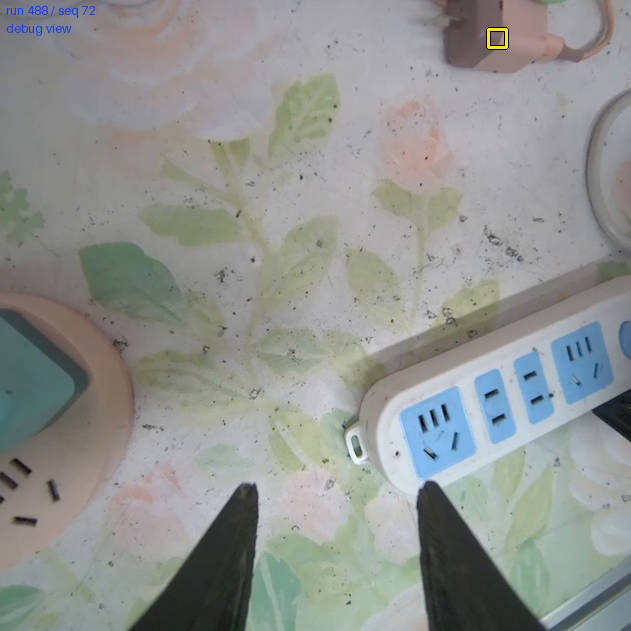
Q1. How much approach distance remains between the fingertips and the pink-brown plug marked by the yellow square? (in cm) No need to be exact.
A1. Roughly 16 cm.

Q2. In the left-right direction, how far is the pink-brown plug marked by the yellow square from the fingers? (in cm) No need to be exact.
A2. Right by 8 cm.

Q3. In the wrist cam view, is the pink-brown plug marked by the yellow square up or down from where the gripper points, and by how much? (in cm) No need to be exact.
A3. Up by 12 cm.

